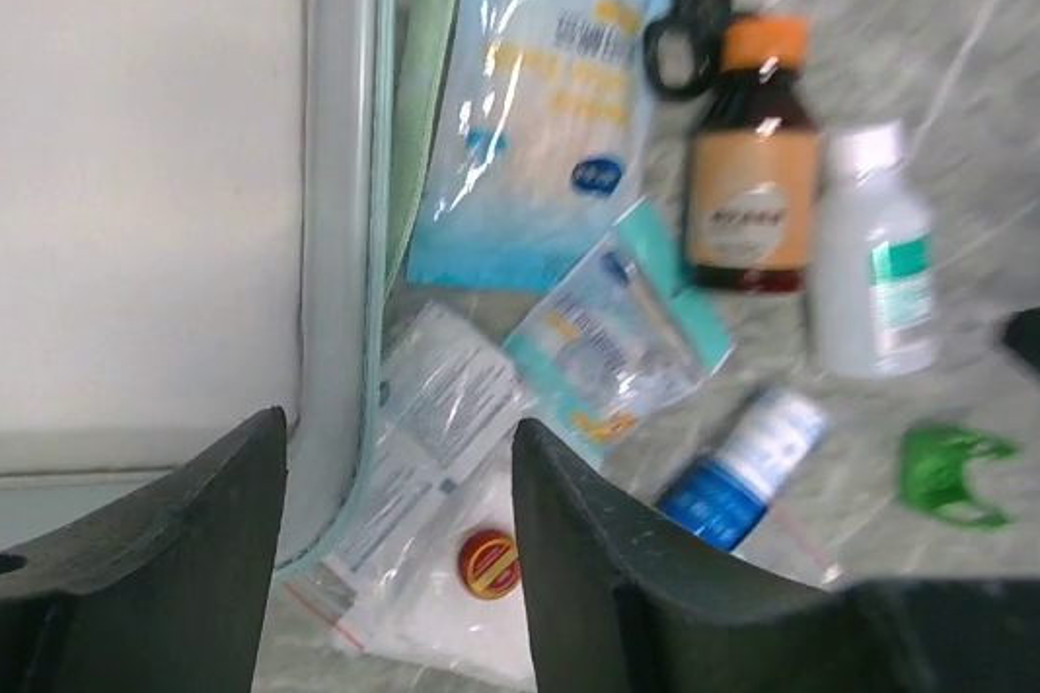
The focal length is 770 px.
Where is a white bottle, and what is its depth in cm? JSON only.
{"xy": [871, 281], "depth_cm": 29.7}
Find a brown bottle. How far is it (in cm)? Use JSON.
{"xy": [754, 150], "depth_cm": 27.2}
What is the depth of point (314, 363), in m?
0.26
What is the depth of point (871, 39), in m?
0.33
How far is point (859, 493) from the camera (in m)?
0.37
